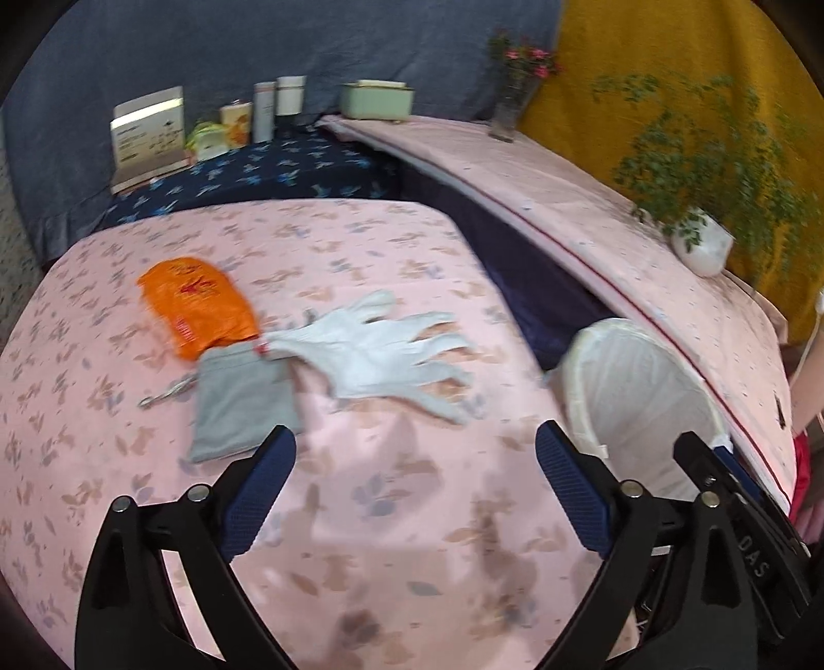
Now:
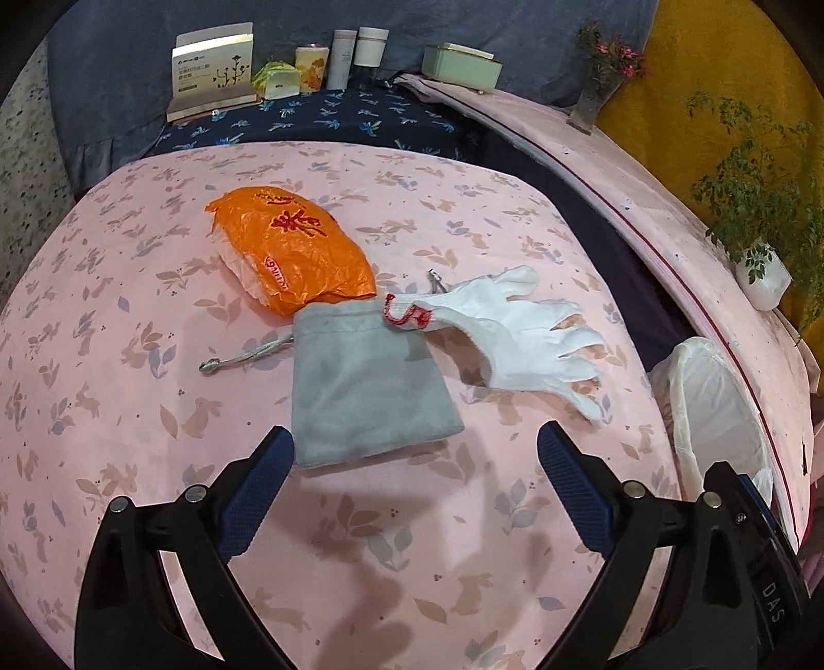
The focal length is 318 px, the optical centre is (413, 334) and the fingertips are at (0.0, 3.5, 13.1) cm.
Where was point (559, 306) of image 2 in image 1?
[421, 319]
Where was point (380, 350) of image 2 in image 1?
[254, 378]
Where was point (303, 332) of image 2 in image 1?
[202, 371]
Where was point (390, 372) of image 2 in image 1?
[257, 393]
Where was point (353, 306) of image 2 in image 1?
[238, 347]
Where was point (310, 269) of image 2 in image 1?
[206, 323]
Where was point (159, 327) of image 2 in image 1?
[112, 378]
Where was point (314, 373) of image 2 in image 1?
[208, 400]
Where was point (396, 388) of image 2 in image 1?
[258, 404]
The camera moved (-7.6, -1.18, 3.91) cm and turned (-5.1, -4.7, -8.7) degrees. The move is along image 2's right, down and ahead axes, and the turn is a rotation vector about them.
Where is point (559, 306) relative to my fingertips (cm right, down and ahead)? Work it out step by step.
Match in image 1: (421, 319)
Lens distortion: too large to triangulate
Depth by eye ≈ 21.7 cm
Right of the camera ≈ 10.8 cm
Down from the camera ≈ -2.1 cm
Offset = (right, down, depth) − fingertips = (10.8, -2.1, 21.7) − (0.0, 3.5, 13.1) = (10.8, -5.6, 8.6) cm
Would the fingertips close on that exact spot? no
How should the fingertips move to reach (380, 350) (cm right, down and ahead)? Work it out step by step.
Match in image 1: (254, 378)
Lens distortion: too large to triangulate
Depth by eye ≈ 16.1 cm
Right of the camera = (x − centre x) × depth ÷ focal length = (380 − 413) × 16.1 ÷ 318 = -1.7 cm
Down from the camera = (y − centre y) × depth ÷ focal length = (350 − 334) × 16.1 ÷ 318 = 0.8 cm
Offset = (right, down, depth) − fingertips = (-1.7, 0.8, 16.1) − (0.0, 3.5, 13.1) = (-1.7, -2.7, 3.0) cm
Would the fingertips close on that exact spot? no
